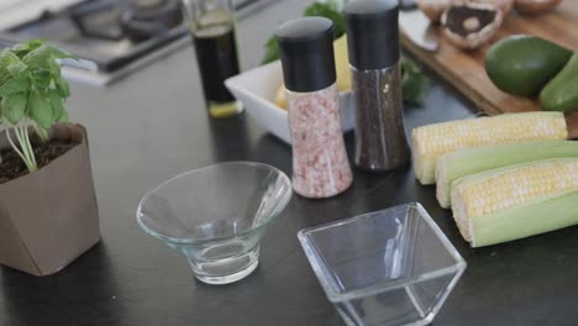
Quick one: is the glass bowl seen at (x=216, y=216) under 0.3 m wide? Answer yes or no.
Answer: Yes
how far is it the black grinder lid seen at (x=306, y=53) to the glass bowl seen at (x=216, y=216)
I need it in meters. Roughly is fine. Tell me briefly.
Answer: Approximately 0.2 m.
Tell me the distance between the white ceramic dish seen at (x=266, y=95) and the corn cob seen at (x=481, y=136). I need it in meters. Roughly is fine. Tell me briefly.
Answer: ~0.3 m
what depth is the corn cob seen at (x=481, y=136) at
I need it in meters. Roughly is fine. Tell me briefly.
Answer: It's about 1.2 m away.
Estimate the physical length of the salt grinder seen at (x=314, y=108) from the picture. I need it in meters. Roughly is fine. Tell me briefly.
Answer: 0.2 m or so.
Let me know the depth of the black grinder lid seen at (x=306, y=53). I need it in meters. Roughly is fine. Tell me briefly.
Answer: Somewhere near 1.2 m.
